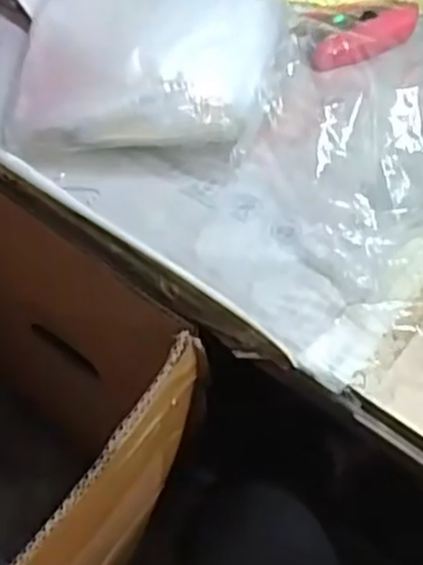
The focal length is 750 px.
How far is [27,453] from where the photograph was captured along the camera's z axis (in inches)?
32.48

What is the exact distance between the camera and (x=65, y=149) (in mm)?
527

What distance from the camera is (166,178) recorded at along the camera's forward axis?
20.66 inches

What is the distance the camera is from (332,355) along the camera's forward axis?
1.514 feet

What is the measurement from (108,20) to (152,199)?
0.465 ft

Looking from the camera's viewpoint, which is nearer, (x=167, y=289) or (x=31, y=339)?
(x=167, y=289)

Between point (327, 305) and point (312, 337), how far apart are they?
0.084 feet

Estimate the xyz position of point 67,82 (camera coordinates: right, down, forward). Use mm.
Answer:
(-102, -142, 535)

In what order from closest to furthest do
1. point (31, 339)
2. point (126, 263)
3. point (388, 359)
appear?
point (388, 359) → point (126, 263) → point (31, 339)

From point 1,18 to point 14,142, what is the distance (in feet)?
0.463

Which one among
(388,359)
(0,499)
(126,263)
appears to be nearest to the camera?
(388,359)

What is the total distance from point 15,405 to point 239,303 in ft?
1.438

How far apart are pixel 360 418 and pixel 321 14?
0.329 meters

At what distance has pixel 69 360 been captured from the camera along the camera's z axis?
2.363ft

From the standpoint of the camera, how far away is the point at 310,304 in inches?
18.80

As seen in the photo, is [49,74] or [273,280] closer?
[273,280]

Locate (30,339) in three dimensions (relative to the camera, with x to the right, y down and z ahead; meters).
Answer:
(-0.179, 0.056, 0.742)

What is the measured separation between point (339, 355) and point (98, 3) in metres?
0.318

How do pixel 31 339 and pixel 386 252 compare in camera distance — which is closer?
pixel 386 252

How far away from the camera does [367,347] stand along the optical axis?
1.526ft

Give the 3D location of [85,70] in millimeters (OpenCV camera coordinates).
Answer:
(-90, -151, 535)

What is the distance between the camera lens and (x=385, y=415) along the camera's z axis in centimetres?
44.6

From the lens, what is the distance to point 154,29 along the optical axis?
21.13 inches
